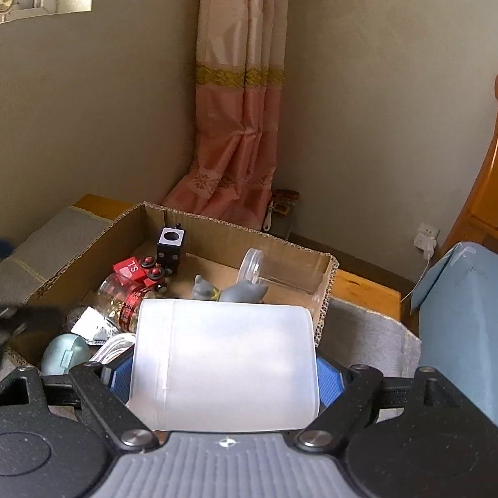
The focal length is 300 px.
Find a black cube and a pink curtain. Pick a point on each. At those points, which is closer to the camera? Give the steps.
Black cube: at (171, 245), depth ≈ 32.5 cm
Pink curtain: at (238, 122), depth ≈ 74.5 cm
Compare the depths: 32.5 < 74.5
Answer: black cube
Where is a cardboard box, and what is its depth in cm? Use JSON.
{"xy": [221, 228], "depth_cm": 35.2}
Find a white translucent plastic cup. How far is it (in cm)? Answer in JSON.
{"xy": [225, 363], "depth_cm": 11.6}
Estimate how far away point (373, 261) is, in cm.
117.3
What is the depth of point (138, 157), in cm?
70.0
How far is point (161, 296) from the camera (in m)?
0.33
